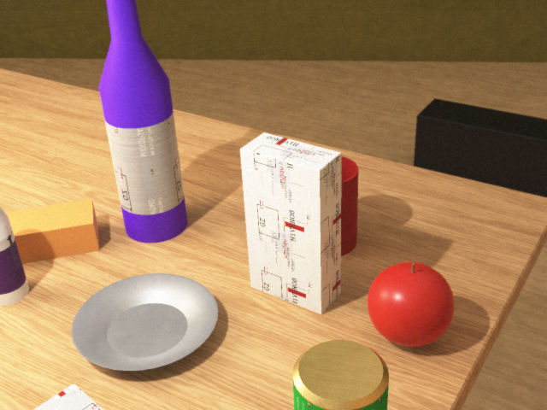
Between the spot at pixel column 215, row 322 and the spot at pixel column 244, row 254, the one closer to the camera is the spot at pixel column 215, row 322.
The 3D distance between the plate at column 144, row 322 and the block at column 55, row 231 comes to 17.3 cm.
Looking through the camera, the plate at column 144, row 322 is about 71.6 cm away.
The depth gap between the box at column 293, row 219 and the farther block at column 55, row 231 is 12.8 cm.
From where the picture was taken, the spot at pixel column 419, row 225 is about 84.7 cm away.
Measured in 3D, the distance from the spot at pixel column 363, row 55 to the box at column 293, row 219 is 333.7 cm.
